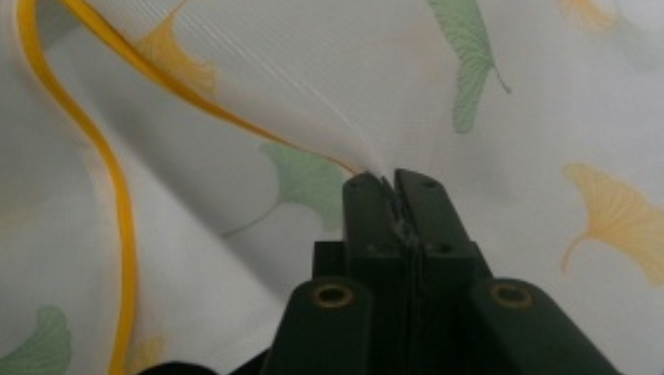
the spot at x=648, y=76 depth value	235 mm
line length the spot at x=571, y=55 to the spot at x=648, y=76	36 mm
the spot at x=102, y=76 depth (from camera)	266 mm
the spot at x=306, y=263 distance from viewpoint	216 mm
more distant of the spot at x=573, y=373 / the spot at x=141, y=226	the spot at x=141, y=226
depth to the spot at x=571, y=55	245 mm
